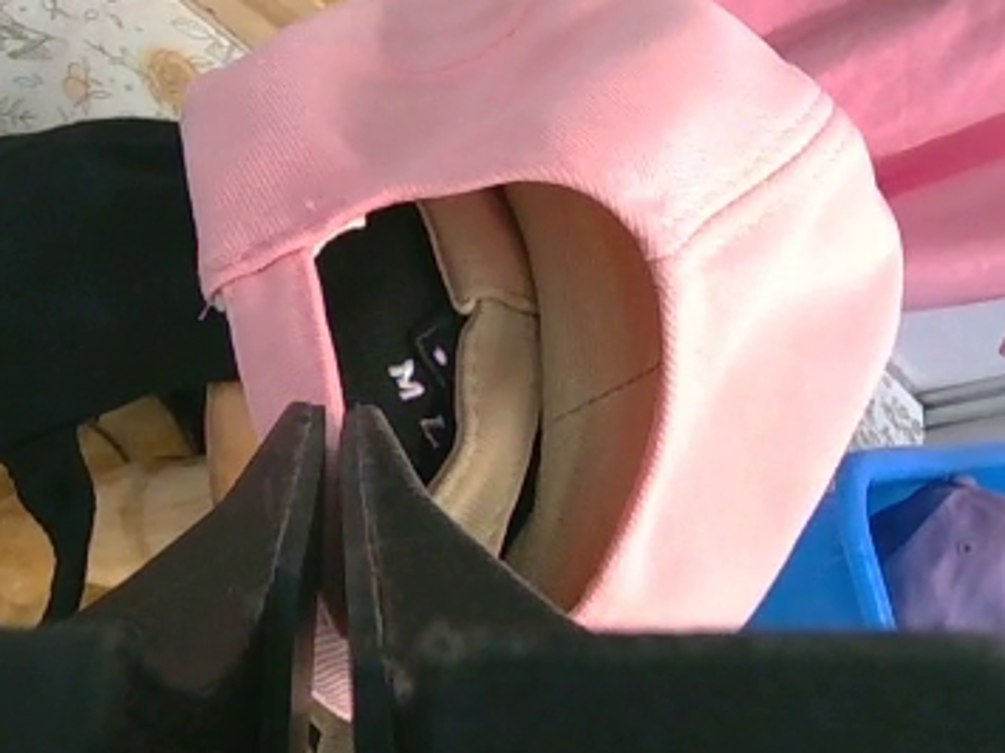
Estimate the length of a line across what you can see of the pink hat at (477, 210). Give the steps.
True size ≈ 13.2 cm
Edges: (235, 63), (847, 435)
Apparent size = √((847 - 235)² + (435 - 63)²) = 716 px
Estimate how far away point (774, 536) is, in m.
0.187
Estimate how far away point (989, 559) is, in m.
0.588
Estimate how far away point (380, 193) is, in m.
0.180
